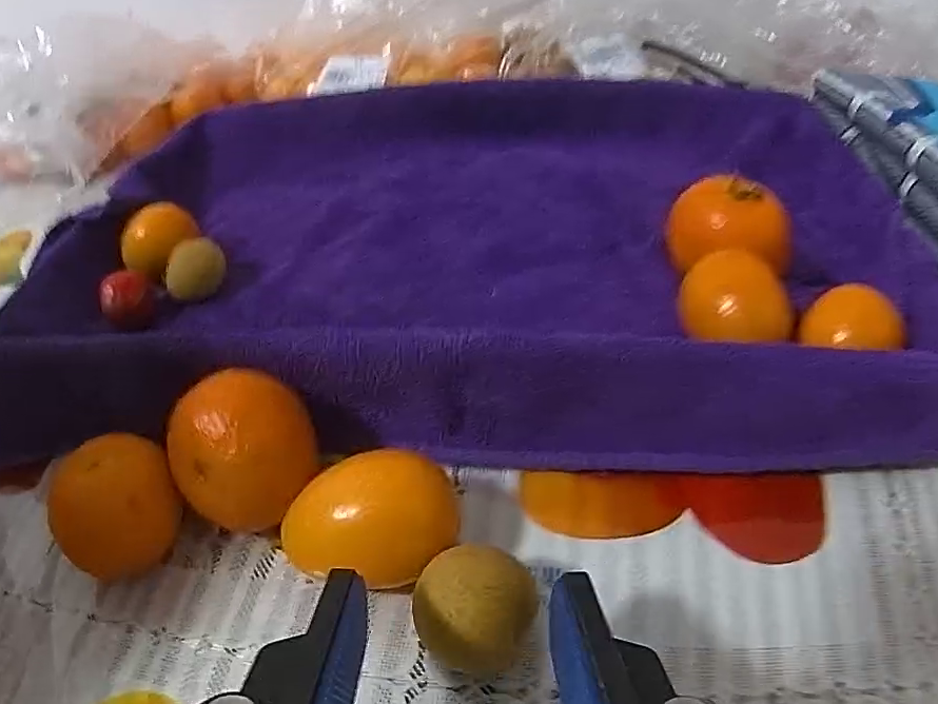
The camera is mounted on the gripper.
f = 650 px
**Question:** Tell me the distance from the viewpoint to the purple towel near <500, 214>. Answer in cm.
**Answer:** 25.7cm

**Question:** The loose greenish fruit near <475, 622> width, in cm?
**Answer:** 2.5cm

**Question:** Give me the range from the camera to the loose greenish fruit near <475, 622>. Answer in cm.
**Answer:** 12.1cm

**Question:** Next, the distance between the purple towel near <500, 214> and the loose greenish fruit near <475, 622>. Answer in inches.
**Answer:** 7.3in

